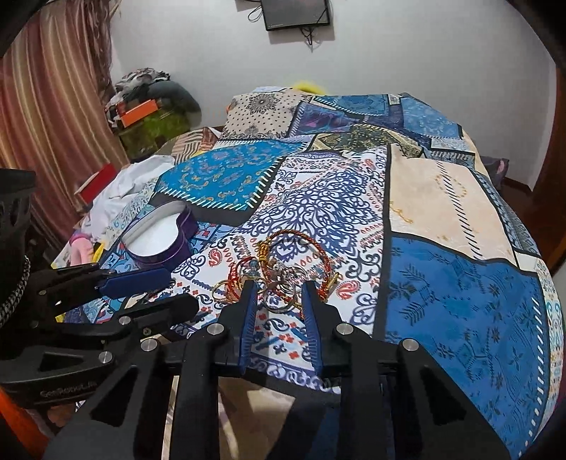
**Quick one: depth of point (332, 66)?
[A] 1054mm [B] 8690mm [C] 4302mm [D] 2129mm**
A

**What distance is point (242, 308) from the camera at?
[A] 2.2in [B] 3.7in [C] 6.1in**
B

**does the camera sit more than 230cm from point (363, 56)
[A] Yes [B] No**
B

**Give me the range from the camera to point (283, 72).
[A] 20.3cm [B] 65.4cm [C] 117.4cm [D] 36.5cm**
C

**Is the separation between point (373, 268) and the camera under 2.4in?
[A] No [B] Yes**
A

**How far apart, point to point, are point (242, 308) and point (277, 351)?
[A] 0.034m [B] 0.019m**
A

